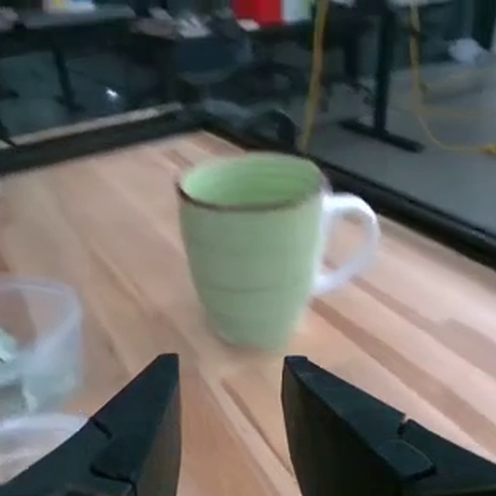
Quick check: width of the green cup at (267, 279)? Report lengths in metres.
~0.103 metres.
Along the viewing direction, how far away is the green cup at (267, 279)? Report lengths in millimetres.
~301 millimetres.
